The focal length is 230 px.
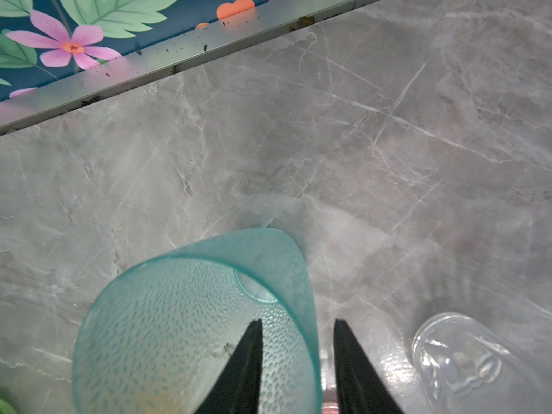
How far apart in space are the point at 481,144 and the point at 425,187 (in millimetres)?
48

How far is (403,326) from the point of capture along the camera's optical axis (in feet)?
0.567

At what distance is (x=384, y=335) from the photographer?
17.6 cm

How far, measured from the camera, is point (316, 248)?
180mm

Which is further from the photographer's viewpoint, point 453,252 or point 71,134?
point 71,134

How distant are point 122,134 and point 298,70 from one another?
15.0cm

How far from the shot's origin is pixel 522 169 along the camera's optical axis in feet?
0.496

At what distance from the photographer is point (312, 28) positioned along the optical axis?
0.555 feet

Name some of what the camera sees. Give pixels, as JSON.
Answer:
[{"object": "pale blue glass", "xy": [164, 323]}, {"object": "clear glass", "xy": [459, 354]}]

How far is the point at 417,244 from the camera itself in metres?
0.167

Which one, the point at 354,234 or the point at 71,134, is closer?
the point at 354,234

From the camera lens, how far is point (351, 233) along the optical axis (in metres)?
0.175

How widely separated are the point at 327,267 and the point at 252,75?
15.2 cm

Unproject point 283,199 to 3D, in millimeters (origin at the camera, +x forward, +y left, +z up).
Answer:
(182, -7, 5)

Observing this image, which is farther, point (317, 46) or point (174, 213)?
point (174, 213)

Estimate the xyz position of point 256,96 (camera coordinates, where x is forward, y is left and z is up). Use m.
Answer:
(0.180, 0.014, 0.081)

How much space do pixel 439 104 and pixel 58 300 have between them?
1.125 feet

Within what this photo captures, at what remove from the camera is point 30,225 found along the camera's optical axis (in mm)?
219
